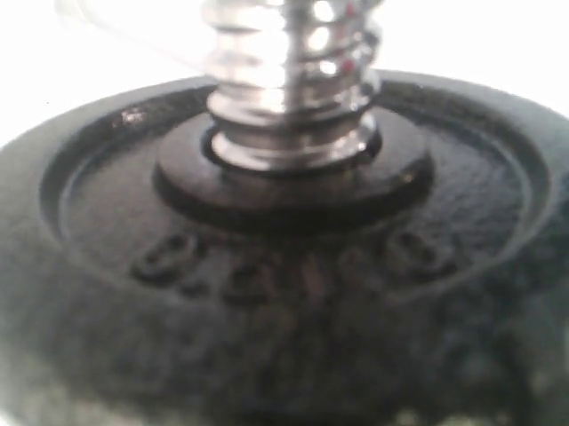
Operator: The spot at pixel (50, 27) is how far from the camera in millimeters? Leave out the unit.
Robot: 252
Operator: The spot at pixel (441, 40) is how far from the camera in millimeters? Leave out the unit.
Robot: 266
Operator: The spot at pixel (454, 51) is how far from the camera in millimeters? Leave out the unit.
Robot: 264
Operator: The spot at pixel (429, 52) is how far from the camera in millimeters? Leave out the unit.
Robot: 263
Operator: The spot at pixel (115, 45) is how far from the camera in millimeters? Leave out the unit.
Robot: 254
